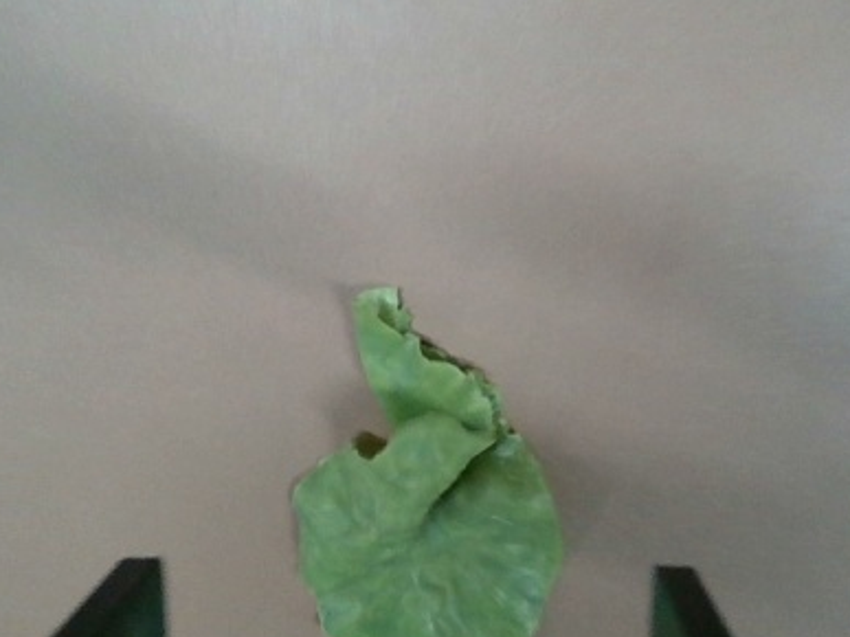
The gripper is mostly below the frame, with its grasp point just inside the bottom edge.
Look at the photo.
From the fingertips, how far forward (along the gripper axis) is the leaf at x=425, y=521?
14.5 cm

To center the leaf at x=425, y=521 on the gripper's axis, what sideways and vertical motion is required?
0.4 cm to the left / 3.6 cm down

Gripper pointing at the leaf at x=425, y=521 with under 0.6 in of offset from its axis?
No

